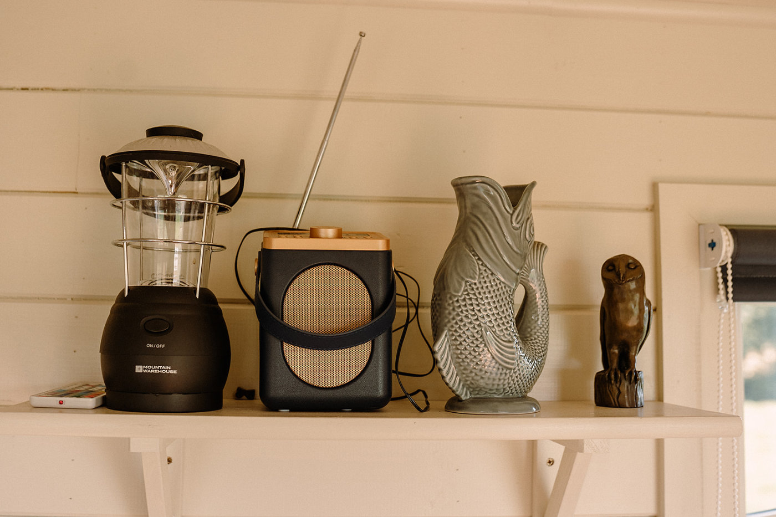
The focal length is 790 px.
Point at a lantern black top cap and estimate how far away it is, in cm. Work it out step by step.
Position in the image: (174, 150)
Edge pixels: (104, 157), (240, 162)
Span in pixels = √((240 − 104)² + (162 − 157)²) = 136 px
Real span ≈ 14.0 cm
Depth = focal length × real span / span in pixels = 790 × 14.0 / 136 = 81.3 cm
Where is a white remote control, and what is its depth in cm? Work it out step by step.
Position in the image: (71, 397)
Edge pixels: (29, 400), (104, 393)
Span in pixels = √((104 − 29)² + (400 − 393)²) = 75 px
Real span ≈ 7.6 cm
Depth = focal length × real span / span in pixels = 790 × 7.6 / 75 = 80.1 cm
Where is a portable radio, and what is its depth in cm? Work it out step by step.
Position in the image: (325, 320)
Edge pixels: (325, 226), (325, 410)
Span in pixels = 410 − 226 = 184 px
Real span ≈ 18.6 cm
Depth = focal length × real span / span in pixels = 790 × 18.6 / 184 = 79.9 cm
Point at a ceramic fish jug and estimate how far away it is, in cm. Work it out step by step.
Position in the image: (487, 302)
Edge pixels: (487, 414), (490, 178)
Span in pixels = √((490 − 487)² + (414 − 178)²) = 236 px
Real span ≈ 24.7 cm
Depth = focal length × real span / span in pixels = 790 × 24.7 / 236 = 82.7 cm
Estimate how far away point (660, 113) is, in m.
1.01
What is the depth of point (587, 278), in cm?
97.9
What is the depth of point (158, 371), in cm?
77.7
